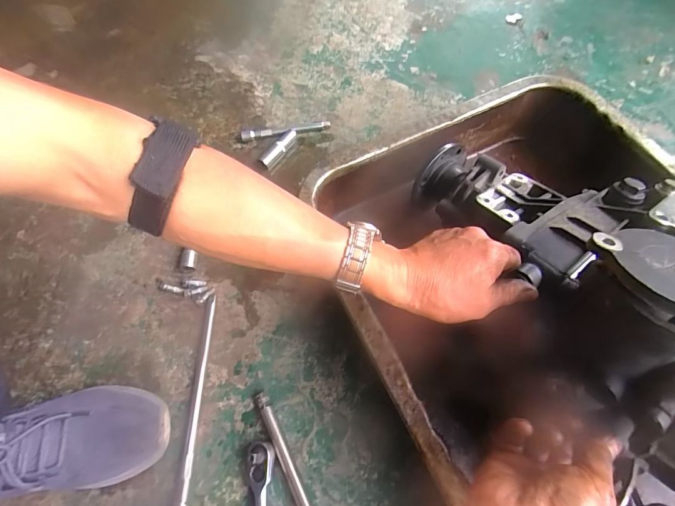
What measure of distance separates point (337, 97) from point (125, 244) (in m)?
0.431

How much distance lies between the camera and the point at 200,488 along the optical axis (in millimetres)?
395

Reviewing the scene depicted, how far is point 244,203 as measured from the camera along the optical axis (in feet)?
0.765

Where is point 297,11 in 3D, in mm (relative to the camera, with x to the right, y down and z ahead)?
(-85, -519, 761)

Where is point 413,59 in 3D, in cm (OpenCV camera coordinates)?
(14.4, -36.8, 67.1)

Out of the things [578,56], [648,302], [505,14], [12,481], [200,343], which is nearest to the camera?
[648,302]

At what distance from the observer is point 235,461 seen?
40.3cm

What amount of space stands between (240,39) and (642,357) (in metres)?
0.808

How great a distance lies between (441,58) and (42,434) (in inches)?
32.10

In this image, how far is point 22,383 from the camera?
0.442 m

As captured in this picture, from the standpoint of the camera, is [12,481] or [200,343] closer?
[12,481]

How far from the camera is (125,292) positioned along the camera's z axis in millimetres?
497

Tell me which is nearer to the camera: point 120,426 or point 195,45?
point 120,426

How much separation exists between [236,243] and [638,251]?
263 mm

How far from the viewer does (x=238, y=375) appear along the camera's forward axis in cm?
43.9

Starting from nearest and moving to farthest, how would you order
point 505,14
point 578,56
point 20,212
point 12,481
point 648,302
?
point 648,302, point 12,481, point 20,212, point 578,56, point 505,14

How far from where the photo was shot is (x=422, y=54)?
677 mm

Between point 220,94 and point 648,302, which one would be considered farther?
point 220,94

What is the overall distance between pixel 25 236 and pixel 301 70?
21.02 inches

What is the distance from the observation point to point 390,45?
27.23 inches

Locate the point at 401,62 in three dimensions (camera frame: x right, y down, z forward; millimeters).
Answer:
(121, -359, 668)

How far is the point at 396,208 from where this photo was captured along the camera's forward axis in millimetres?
520

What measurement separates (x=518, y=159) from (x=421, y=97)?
199 mm
